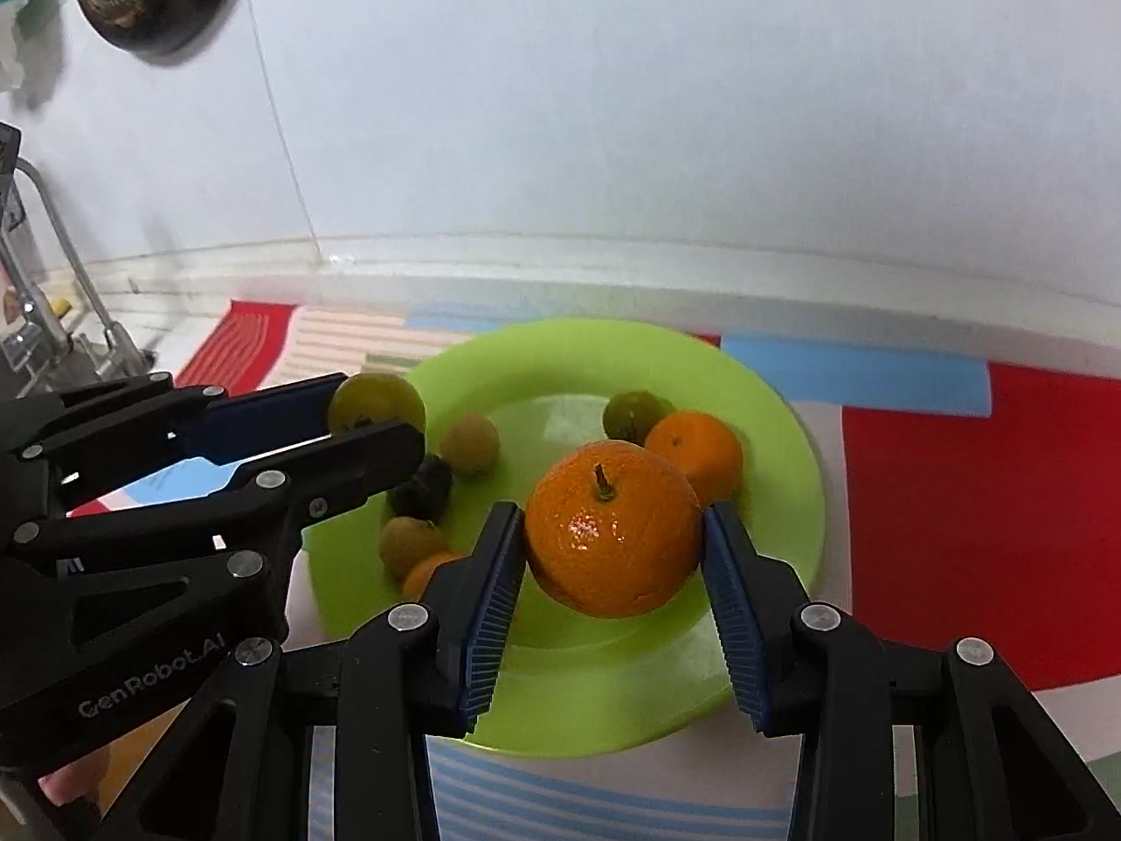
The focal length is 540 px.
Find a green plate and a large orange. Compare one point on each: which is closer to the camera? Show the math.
Green plate: at (583, 686), depth ≈ 15.9 cm
Large orange: at (612, 517), depth ≈ 10.3 cm
Comparison: 10.3 < 15.9
Closer to the camera: large orange
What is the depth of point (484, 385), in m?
0.271
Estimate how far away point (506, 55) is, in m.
0.223
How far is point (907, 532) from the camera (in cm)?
20.1
